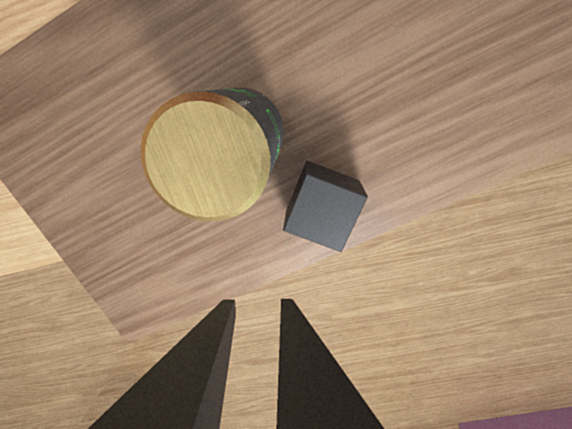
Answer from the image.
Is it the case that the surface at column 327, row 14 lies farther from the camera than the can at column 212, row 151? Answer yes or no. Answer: Yes
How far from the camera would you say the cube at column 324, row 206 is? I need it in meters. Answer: 0.265 m
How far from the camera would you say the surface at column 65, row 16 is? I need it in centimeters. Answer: 27.5 cm
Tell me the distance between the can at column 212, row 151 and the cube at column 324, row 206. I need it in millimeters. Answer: 109 mm
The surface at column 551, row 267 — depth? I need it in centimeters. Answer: 127.7 cm
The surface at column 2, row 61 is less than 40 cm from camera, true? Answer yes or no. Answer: Yes
